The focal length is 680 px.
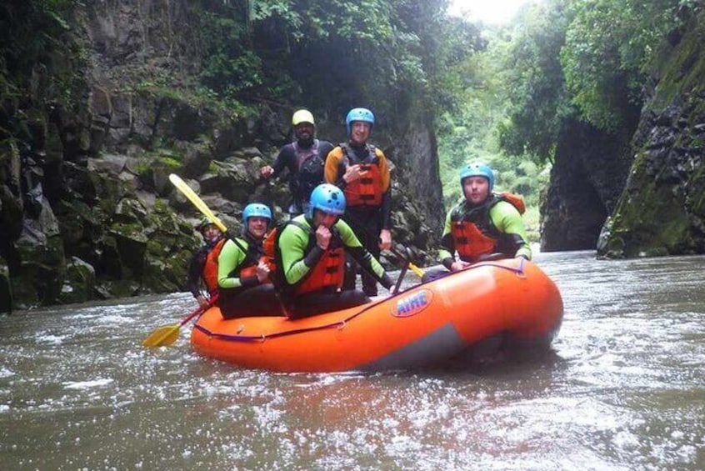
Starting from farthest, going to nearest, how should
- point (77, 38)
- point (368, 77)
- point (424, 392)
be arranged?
point (368, 77) → point (77, 38) → point (424, 392)

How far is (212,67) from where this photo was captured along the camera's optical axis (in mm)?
16109

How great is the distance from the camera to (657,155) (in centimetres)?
1330

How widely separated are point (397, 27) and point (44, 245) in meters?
13.6

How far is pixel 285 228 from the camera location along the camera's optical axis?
4.31 m

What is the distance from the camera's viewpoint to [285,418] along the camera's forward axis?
9.51 feet

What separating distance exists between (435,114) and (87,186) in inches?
518

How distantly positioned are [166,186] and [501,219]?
1000cm

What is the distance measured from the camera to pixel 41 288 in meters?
9.16

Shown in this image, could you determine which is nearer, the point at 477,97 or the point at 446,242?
the point at 446,242

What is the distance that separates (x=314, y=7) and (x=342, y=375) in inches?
573

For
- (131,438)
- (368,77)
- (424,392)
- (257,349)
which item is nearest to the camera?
(131,438)

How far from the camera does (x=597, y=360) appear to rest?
3611 millimetres

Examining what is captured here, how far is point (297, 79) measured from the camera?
1773 cm

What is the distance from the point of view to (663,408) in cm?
262

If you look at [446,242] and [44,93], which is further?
[44,93]

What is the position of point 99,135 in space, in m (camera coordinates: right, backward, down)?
(-4.79, -12.93, -1.89)

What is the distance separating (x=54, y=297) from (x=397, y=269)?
824 cm

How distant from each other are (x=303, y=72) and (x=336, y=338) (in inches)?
586

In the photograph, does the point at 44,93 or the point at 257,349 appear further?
the point at 44,93

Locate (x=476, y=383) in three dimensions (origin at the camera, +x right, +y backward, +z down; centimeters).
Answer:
(62, -340, 73)

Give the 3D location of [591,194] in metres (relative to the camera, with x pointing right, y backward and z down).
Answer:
(9.55, -27.31, -1.63)

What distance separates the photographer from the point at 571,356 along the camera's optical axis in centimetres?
380
